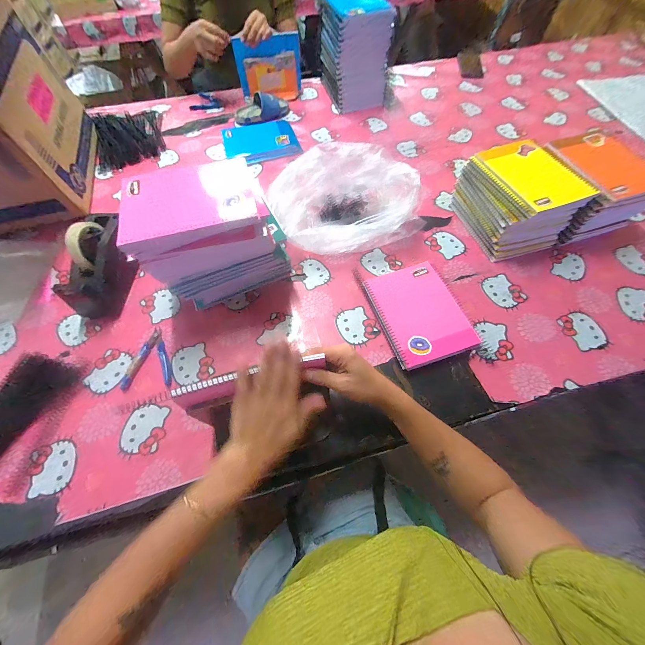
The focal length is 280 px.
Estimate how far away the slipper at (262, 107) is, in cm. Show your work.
Opposite edges: (234, 115), (289, 106)
Actual size across the view ≈ 17.1 cm
Size in pixels = √((289 − 234)² + (115 − 106)²) = 56 px
Depth = focal length × actual size / size in pixels = 280 × 17.1 / 56 = 85.5 cm
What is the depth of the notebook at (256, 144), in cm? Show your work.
Opposite edges: (224, 149), (297, 138)
Actual size across the view ≈ 21.3 cm
Size in pixels = √((297 − 224)² + (149 − 138)²) = 74 px
Depth = focal length × actual size / size in pixels = 280 × 21.3 / 74 = 80.6 cm
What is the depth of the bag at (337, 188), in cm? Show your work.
Opposite edges: (266, 198), (420, 198)
Actual size across the view ≈ 33.6 cm
Size in pixels = 420 − 266 = 154 px
Depth = focal length × actual size / size in pixels = 280 × 33.6 / 154 = 61.1 cm
